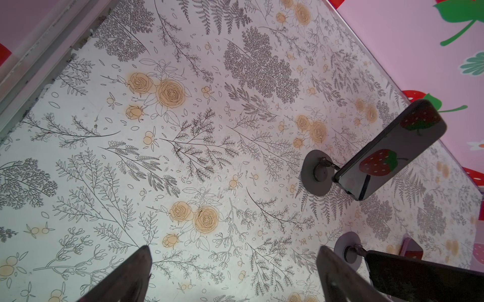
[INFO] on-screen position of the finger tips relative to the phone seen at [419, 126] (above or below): below
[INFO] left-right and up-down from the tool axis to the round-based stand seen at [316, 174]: right by 15.1 cm; down by 8.4 cm
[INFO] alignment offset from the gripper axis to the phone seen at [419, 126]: right by 24.5 cm; up by 2.0 cm
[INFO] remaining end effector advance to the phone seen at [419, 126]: 15.6 cm
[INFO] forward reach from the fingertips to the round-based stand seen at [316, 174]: 20.7 cm
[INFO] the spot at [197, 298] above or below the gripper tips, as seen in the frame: below
